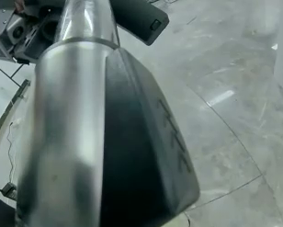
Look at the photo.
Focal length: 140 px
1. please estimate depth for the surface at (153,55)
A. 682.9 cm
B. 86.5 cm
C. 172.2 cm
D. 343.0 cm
B
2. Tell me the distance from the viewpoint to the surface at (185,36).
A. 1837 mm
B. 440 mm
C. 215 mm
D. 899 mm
D
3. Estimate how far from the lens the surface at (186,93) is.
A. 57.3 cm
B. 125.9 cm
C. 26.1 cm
A
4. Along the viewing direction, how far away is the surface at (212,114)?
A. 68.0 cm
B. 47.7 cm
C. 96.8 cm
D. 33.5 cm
B
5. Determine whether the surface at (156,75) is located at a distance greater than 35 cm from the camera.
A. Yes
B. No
A
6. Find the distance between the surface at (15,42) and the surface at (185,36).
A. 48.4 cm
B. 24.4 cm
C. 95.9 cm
C
